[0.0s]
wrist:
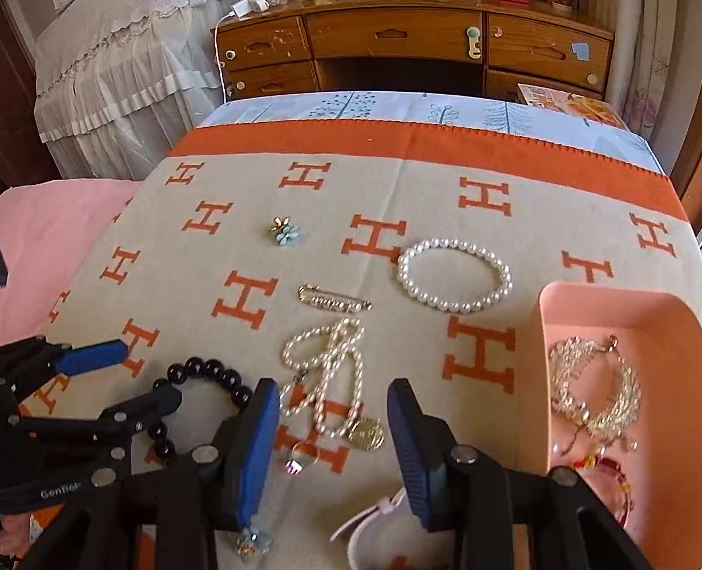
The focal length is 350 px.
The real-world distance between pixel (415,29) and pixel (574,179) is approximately 71.6 centimeters.
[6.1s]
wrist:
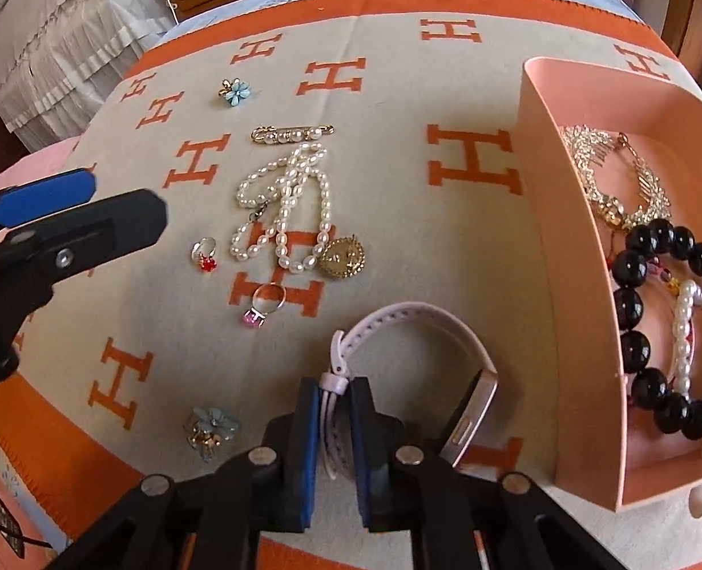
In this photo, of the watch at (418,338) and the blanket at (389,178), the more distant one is the blanket.
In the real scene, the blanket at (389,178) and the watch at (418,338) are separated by 8.0 centimeters, point to point.
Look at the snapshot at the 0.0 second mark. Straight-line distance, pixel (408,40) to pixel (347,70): 23.4 centimeters.
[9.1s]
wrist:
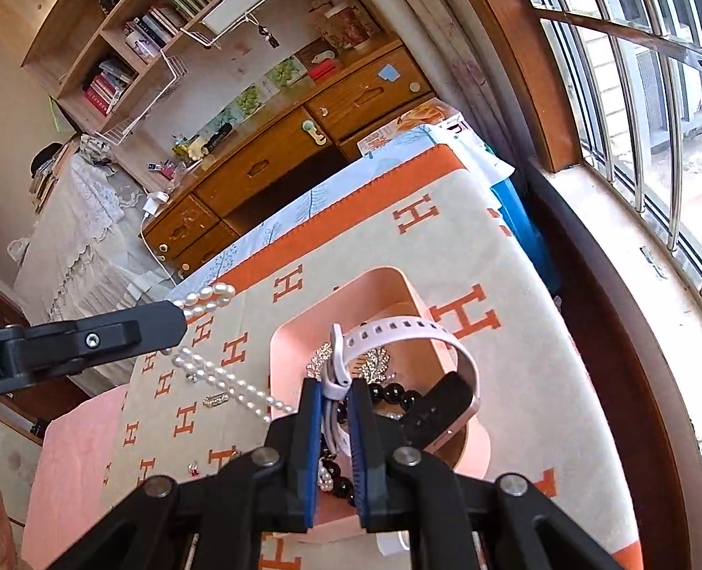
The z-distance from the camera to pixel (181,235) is 121.1 centimeters.
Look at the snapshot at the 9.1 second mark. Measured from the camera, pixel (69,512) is 67.9 centimeters away.
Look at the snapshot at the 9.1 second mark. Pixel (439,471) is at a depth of 7.2 centimeters.
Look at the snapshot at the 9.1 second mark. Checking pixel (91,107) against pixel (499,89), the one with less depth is pixel (499,89).
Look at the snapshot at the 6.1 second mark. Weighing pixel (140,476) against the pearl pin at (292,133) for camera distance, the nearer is pixel (140,476).
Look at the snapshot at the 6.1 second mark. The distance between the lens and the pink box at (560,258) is 11.4 centimeters.
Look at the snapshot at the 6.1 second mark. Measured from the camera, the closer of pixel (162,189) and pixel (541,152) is pixel (541,152).
